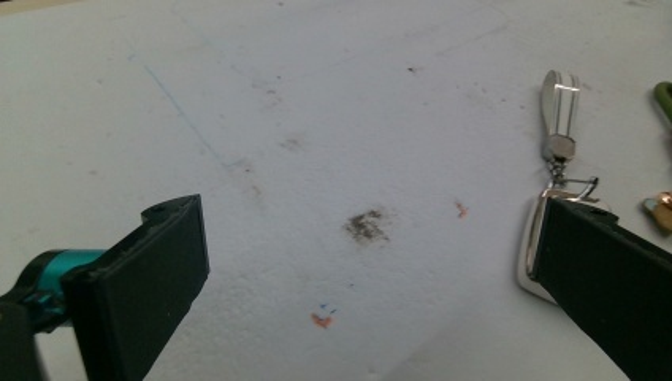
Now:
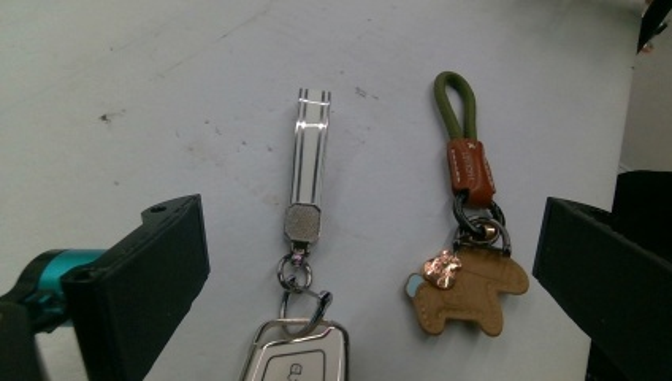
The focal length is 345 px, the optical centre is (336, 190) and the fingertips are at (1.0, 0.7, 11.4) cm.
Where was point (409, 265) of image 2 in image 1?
[643, 194]
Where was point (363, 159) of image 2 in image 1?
[595, 126]
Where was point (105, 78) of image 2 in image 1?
[407, 49]
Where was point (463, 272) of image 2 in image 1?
out of view
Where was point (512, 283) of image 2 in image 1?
out of view
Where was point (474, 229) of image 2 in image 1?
out of view
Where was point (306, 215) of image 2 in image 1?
[564, 142]
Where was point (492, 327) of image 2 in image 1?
out of view
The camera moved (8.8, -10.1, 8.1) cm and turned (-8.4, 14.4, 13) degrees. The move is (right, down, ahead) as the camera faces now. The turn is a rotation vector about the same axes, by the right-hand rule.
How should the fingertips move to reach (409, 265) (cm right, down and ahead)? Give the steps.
Match in image 1: (643, 194)
Lens distortion: small
Corrected for the turn = (643, 194) rotated by (8.4, -14.4, -13) degrees = (508, 96)
Parallax in y = 96 - 265 = -169 px
Pixels from centre = 96 - 190 = -94 px
Depth = (focal length * move down - pixels from centre * move ahead) / parallax = (345 * (-10.1) - (-94) * 8.1) / (-169) = (-3484.5 - (-761.4)) / (-169) = -2723.1 / (-169) = 16.1 cm
Right of the camera = (x - centre x) * depth / focal length = (409 - 336) * 16.1 / 345 = 3.4 cm
Down from the camera = (y - centre y) * depth / focal length = (265 - 190) * 16.1 / 345 = 3.5 cm
From the fingertips = (right, down, depth) - fingertips = (3.4, 3.5, 16.1) - (1.0, 0.7, 11.4) = (2.4, 2.8, 4.7) cm
If I closed now, would that point be between the fingertips? no
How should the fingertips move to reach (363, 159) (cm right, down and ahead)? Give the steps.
Match in image 1: (595, 126)
Lens distortion: small
Corrected for the turn = (595, 126) rotated by (8.4, -14.4, -13) degrees = (464, 41)
Parallax in y = 41 - 159 = -118 px
Pixels from centre = 41 - 190 = -149 px
Depth = (focal length * move down - pixels from centre * move ahead) / parallax = (345 * (-10.1) - (-149) * 8.1) / (-118) = (-3484.5 - (-1206.9)) / (-118) = -2277.6 / (-118) = 19.3 cm
Right of the camera = (x - centre x) * depth / focal length = (363 - 336) * 19.3 / 345 = 1.5 cm
Down from the camera = (y - centre y) * depth / focal length = (159 - 190) * 19.3 / 345 = -1.7 cm
From the fingertips = (right, down, depth) - fingertips = (1.5, -1.7, 19.3) - (1.0, 0.7, 11.4) = (0.5, -2.4, 7.9) cm
If I closed now, would that point be between the fingertips? no
